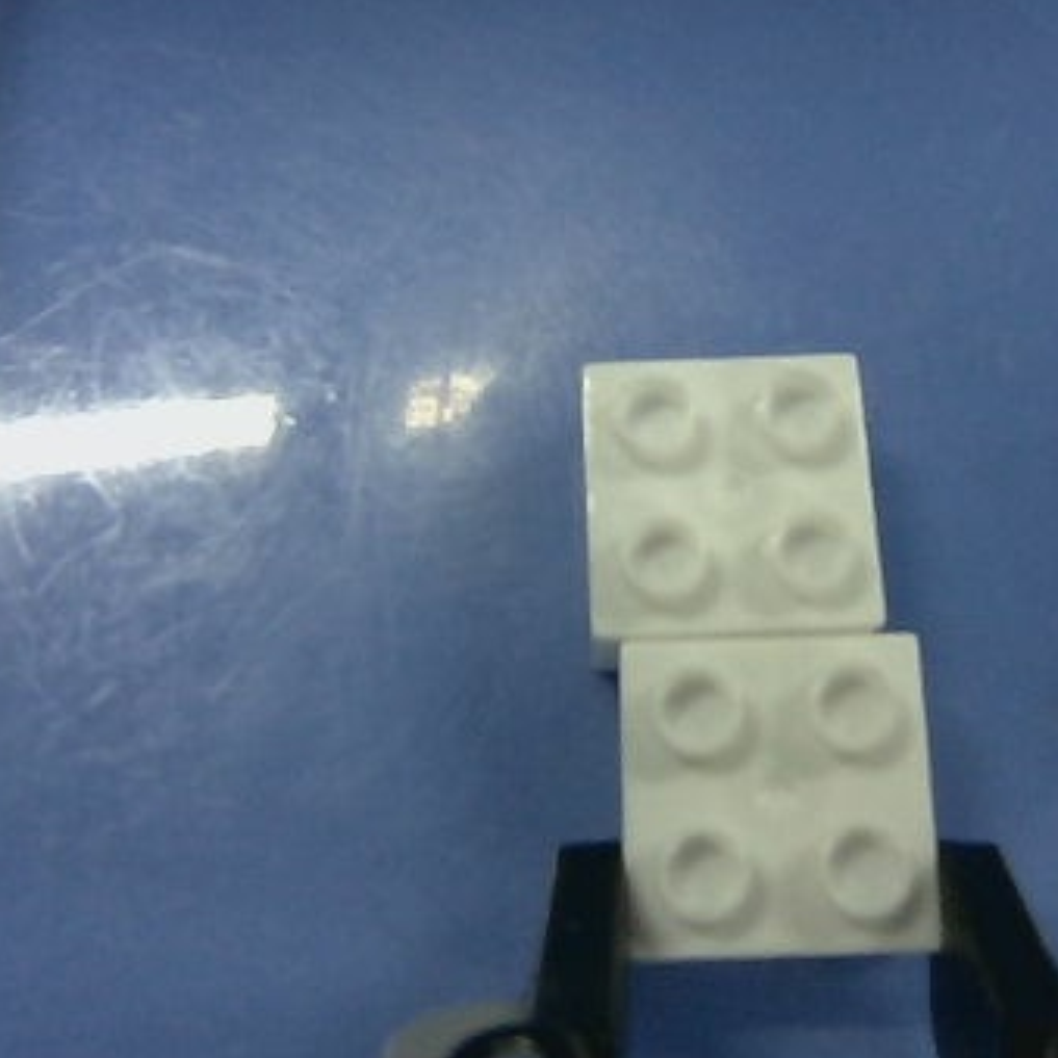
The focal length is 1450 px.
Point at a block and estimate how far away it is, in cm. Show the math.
Position in the image: (778, 809)
Edge pixels: (772, 636), (782, 951)
Apparent size = √((782 - 772)² + (951 - 636)²) = 315 px
True size ≈ 3.1 cm
Depth = focal length · true size / apparent size = 1450 · 3.1 / 315 = 14.3 cm
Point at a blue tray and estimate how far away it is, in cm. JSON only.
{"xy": [210, 70], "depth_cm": 19.9}
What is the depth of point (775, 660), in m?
0.152
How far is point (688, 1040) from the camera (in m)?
0.158
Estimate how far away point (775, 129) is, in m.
0.200
